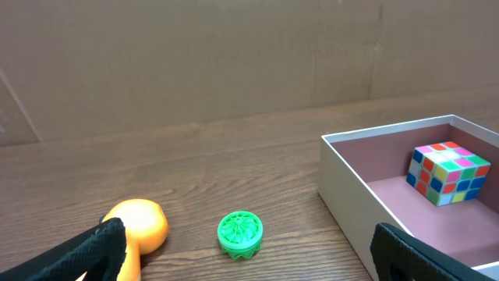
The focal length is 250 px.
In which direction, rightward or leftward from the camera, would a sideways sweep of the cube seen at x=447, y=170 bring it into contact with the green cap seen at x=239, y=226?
leftward
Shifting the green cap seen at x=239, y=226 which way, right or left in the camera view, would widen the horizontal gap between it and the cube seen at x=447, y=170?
left
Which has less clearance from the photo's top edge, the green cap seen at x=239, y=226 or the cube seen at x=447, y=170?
the cube
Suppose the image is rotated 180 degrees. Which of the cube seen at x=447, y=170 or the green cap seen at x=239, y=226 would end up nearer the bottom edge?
the cube
